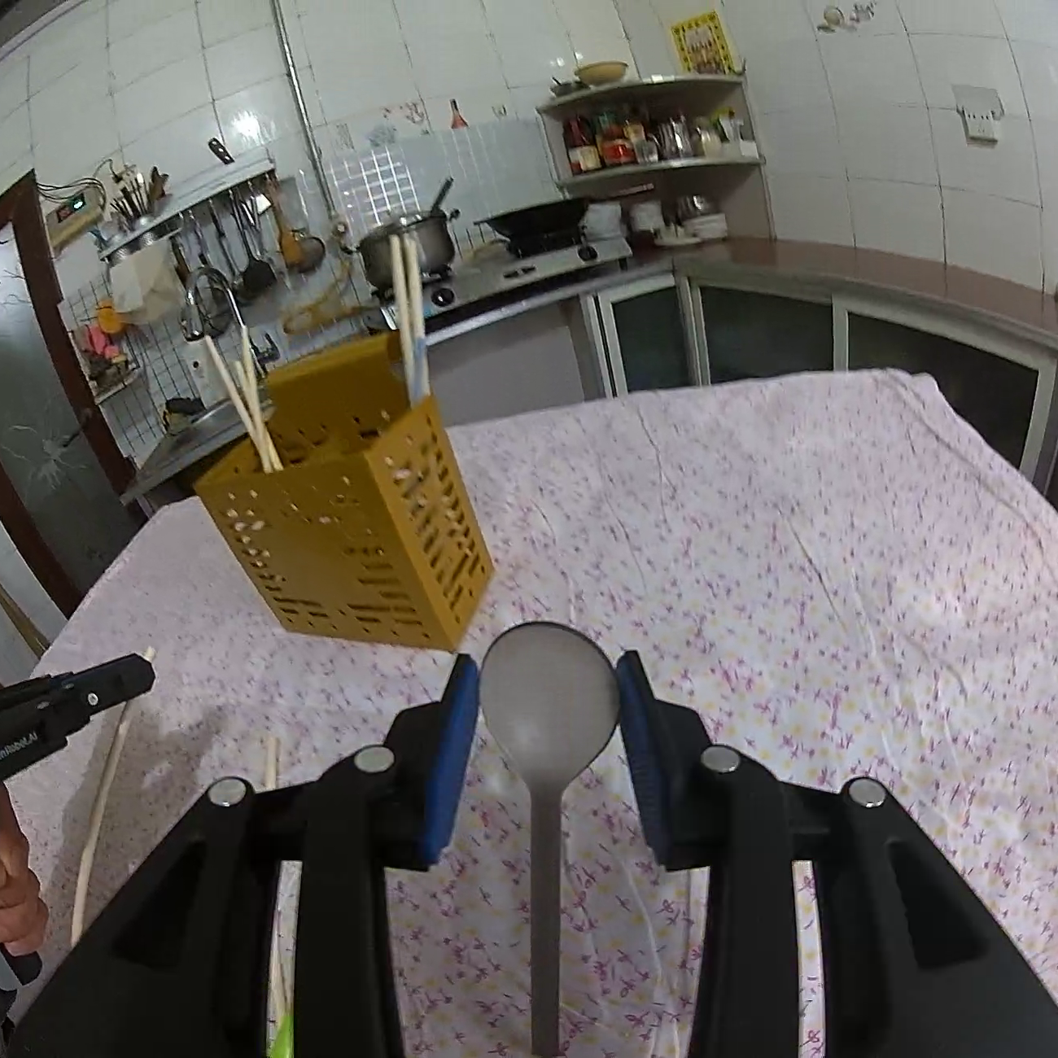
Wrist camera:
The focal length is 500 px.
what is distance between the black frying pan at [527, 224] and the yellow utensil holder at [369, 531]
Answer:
around 130.2 centimetres
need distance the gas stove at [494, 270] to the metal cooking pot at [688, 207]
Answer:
around 95.2 centimetres
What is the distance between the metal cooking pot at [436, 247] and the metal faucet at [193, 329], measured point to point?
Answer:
around 65.4 centimetres
